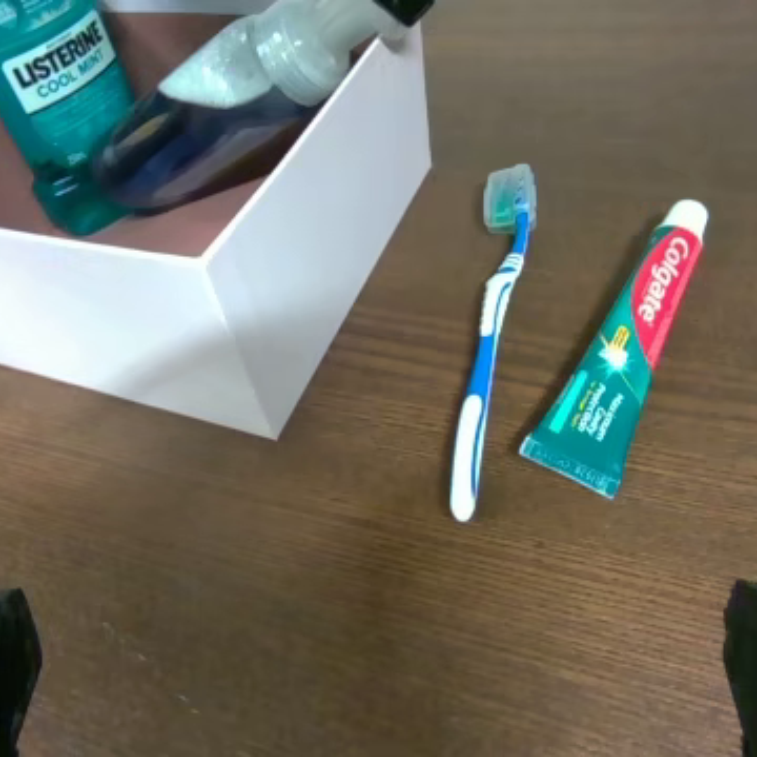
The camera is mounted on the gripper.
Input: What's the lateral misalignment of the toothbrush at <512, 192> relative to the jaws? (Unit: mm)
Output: Right: 69 millimeters
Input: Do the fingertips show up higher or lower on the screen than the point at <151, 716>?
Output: Higher
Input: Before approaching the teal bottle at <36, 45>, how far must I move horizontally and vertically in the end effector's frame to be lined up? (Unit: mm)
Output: Left: 151 millimeters and up: 80 millimeters
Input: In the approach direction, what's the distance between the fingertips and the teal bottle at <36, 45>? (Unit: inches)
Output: 10.7 inches
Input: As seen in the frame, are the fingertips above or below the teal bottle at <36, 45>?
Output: Below
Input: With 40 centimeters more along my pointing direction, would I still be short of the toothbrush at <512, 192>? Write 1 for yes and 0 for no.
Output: 0
